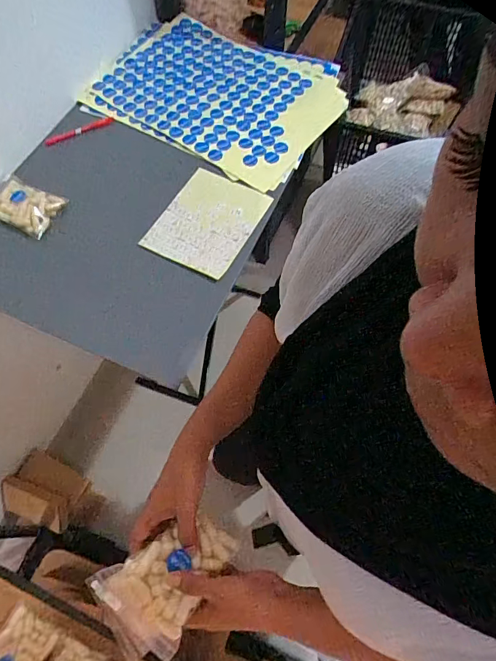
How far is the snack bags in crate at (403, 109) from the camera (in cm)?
132.0
